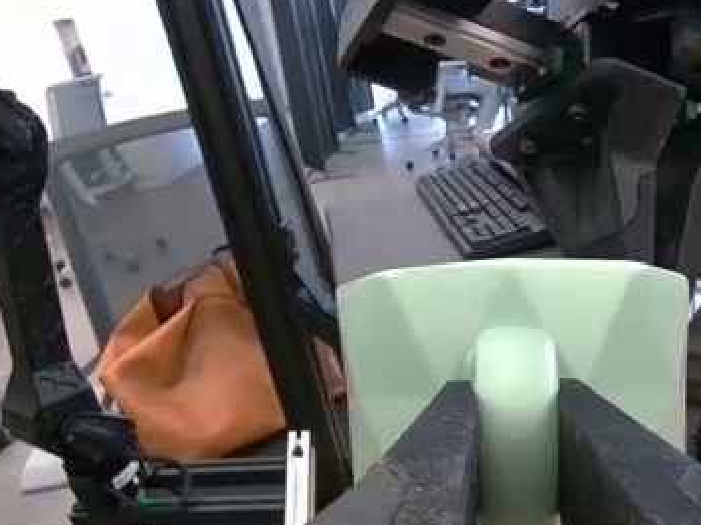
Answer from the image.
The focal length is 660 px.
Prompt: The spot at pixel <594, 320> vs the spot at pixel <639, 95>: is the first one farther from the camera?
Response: no

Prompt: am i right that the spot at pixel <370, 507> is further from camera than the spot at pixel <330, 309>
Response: no

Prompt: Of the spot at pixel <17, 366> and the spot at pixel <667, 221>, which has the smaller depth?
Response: spot at pixel <667, 221>

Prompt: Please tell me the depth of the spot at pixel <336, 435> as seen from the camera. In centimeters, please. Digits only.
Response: 58

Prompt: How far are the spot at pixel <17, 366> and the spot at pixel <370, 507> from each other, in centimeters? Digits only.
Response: 65

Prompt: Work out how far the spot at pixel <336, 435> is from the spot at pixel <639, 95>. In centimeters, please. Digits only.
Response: 47

